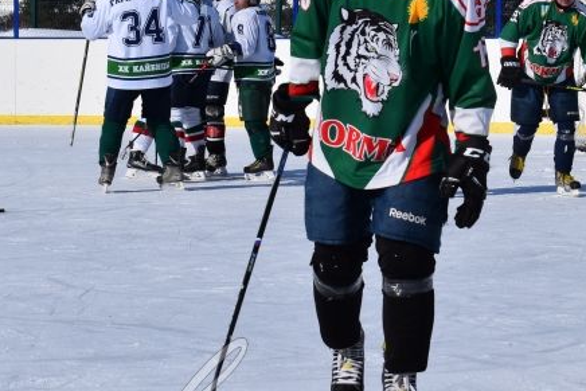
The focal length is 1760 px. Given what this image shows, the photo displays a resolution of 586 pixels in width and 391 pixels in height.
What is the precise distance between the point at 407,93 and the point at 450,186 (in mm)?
266

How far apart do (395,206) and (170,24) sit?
6.56 meters

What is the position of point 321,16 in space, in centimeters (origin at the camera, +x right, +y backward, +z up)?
(8, -471, 48)

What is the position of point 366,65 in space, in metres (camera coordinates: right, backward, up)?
(0.19, -4.59, 0.34)

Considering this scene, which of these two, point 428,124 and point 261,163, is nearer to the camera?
point 428,124

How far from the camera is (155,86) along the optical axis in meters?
10.9

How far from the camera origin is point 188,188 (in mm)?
11611

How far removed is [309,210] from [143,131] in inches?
294

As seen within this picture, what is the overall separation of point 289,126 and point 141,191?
6545mm

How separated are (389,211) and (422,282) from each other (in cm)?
22

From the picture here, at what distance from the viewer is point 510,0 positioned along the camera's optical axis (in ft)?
58.3

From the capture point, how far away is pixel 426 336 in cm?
468

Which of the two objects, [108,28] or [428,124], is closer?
[428,124]

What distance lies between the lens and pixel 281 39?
58.1 feet

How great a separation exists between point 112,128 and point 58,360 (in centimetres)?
561

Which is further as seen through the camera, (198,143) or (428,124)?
(198,143)

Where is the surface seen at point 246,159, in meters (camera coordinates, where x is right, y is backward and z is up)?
(-0.37, -14.10, 0.29)

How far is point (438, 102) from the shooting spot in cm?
471

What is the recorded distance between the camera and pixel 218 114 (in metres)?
12.4

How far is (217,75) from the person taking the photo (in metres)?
12.5

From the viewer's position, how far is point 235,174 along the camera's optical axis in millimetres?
12801
